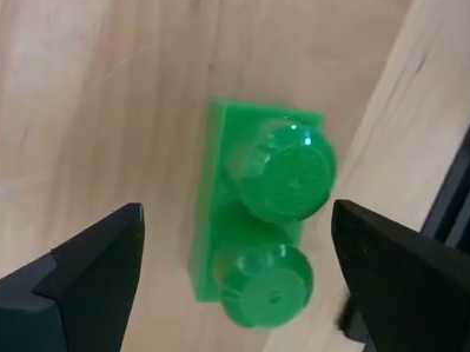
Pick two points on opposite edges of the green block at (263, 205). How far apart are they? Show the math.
Real span ≈ 6.1 cm
Edges: (248, 326), (276, 108)
Apparent span = √((276 − 248)² + (326 − 108)²) = 220 px
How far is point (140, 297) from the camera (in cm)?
13.9
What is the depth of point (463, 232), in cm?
15.5
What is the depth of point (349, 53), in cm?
13.2
